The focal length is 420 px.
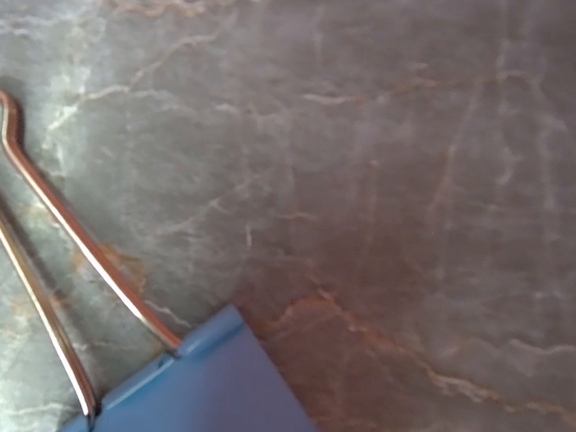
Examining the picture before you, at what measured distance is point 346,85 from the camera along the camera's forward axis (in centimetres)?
9.8

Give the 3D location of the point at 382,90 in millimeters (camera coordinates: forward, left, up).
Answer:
(100, -17, 23)

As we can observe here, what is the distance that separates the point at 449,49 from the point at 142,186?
6.8 centimetres

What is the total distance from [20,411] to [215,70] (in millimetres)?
82

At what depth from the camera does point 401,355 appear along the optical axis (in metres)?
0.103

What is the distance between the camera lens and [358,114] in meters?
0.099

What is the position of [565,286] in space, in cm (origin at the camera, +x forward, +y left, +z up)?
(11.2, -5.6, -1.5)

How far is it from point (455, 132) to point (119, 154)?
2.75 inches

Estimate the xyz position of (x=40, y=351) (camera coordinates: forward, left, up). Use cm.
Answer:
(8.0, 5.4, -2.8)

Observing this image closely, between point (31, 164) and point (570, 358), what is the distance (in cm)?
12.3

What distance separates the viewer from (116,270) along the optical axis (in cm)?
8.5

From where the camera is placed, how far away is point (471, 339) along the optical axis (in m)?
0.107

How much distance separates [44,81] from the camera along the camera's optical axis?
8.0cm

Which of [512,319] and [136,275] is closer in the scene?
[136,275]

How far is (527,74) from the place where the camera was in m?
0.108

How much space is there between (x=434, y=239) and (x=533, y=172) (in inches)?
0.92

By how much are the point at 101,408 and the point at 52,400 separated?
12 mm

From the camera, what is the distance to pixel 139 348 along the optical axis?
0.284 ft

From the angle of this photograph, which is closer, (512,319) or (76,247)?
(76,247)

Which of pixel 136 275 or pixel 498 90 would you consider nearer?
pixel 136 275

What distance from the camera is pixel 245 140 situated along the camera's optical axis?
9.2 centimetres
